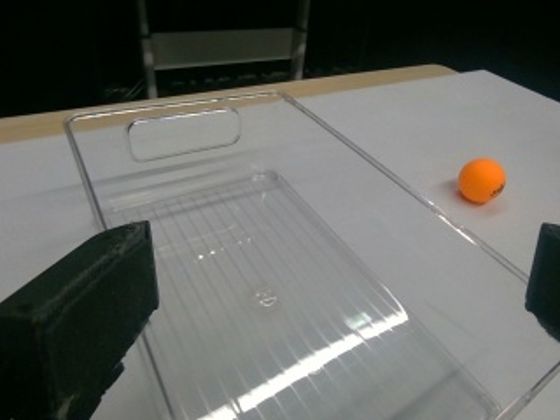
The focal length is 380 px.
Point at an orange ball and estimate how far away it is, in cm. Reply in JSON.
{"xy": [482, 179], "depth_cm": 33.9}
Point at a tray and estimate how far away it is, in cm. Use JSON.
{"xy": [328, 319], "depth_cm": 24.0}
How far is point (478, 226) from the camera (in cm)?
33.9
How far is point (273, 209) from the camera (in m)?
0.316
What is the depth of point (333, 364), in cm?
21.7
